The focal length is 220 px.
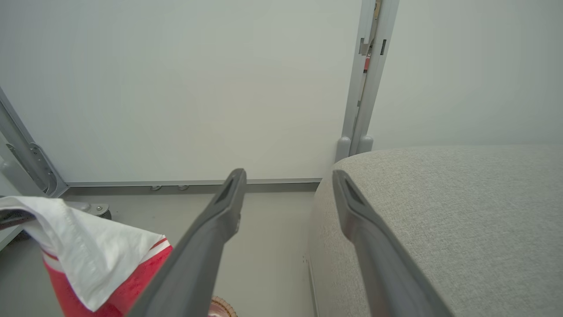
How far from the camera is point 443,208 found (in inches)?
10.21

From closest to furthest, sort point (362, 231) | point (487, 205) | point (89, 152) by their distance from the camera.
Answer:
point (362, 231), point (487, 205), point (89, 152)

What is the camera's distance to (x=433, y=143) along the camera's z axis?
68.5 cm

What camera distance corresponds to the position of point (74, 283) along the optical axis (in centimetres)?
16.7

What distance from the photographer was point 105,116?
61.4 centimetres

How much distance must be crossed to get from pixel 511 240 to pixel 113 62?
81.1 centimetres

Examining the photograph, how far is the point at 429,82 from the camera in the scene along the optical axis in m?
0.583

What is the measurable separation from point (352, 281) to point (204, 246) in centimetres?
23.7

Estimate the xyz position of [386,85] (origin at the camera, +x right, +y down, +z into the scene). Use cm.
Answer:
(29.2, -20.0, 58.8)

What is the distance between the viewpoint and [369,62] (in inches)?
22.13

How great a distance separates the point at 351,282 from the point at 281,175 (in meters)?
0.513

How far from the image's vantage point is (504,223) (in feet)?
0.753

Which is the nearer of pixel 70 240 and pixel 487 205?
pixel 70 240

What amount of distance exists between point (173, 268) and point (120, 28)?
2.140ft

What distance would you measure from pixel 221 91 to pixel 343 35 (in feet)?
1.126

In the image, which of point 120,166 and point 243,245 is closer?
point 243,245

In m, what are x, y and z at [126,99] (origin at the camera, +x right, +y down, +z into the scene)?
(-0.426, -0.164, 0.589)

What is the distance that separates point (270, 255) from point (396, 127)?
0.531 m

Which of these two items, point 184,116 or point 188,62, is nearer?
point 188,62

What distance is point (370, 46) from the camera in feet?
1.771

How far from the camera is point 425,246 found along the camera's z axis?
0.744 ft

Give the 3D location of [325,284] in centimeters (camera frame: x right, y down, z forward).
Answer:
(6.6, 18.5, 31.6)

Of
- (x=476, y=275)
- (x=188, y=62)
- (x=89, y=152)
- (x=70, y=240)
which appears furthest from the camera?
(x=89, y=152)
